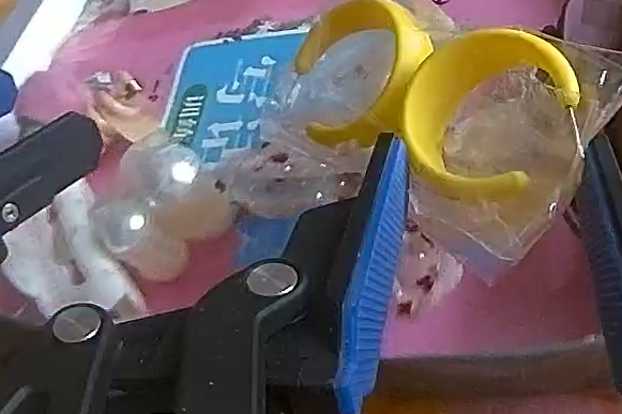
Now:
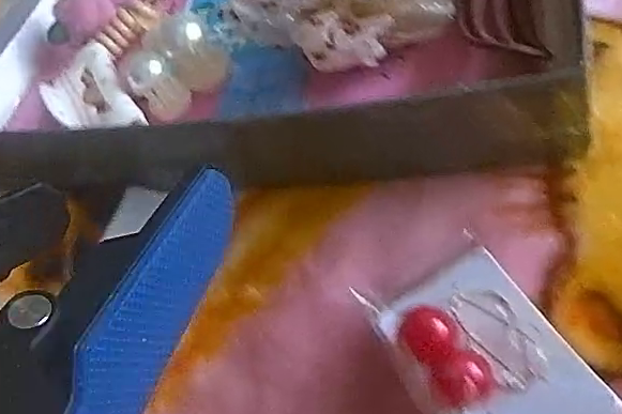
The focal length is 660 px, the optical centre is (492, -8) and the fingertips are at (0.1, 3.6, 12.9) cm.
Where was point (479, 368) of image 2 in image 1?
out of view
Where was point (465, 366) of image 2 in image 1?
out of view
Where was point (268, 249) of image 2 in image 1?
out of view
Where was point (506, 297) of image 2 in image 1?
out of view
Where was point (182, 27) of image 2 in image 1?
[167, 166]
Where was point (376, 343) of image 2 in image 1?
out of view
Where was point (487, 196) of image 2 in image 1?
out of view
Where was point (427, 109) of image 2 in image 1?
[533, 364]
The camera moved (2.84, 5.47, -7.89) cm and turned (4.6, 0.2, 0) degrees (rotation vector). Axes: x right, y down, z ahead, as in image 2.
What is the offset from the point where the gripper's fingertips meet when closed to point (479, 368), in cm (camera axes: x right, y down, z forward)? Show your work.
Match in image 1: out of view, so can't triangulate
Depth: about 14.8 cm
Right of the camera: about -0.3 cm
Down from the camera: about 9.6 cm
From the fingertips = (right, down, depth) - fingertips = (-0.3, 9.6, 14.8) - (0.1, 3.6, 12.9) = (-0.4, 6.0, 1.9) cm
Between the fingers? no
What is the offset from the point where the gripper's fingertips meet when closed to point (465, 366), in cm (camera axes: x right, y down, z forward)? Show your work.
Match in image 1: out of view, so can't triangulate
Depth: about 14.8 cm
Right of the camera: about -0.7 cm
Down from the camera: about 9.5 cm
From the fingertips = (right, down, depth) - fingertips = (-0.7, 9.5, 14.8) - (0.1, 3.6, 12.9) = (-0.8, 5.9, 1.9) cm
Between the fingers? no
